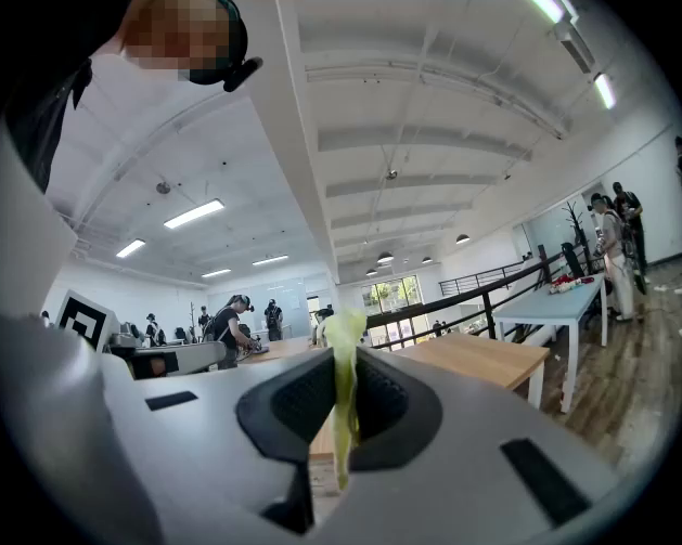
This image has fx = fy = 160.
Please report the distance between the lens and the spot at (416, 178). A rough figure will do.

11 ft.

The yellow cloth at (343, 385) and the spot at (422, 174): distance? A rough figure will do.

15 ft.

Any idea how far the spot at (464, 143) is from the spot at (365, 203)? A rough figure will do.

9 ft.

How far does the camera sit from the spot at (464, 143)? A rough figure will do.

7 ft.

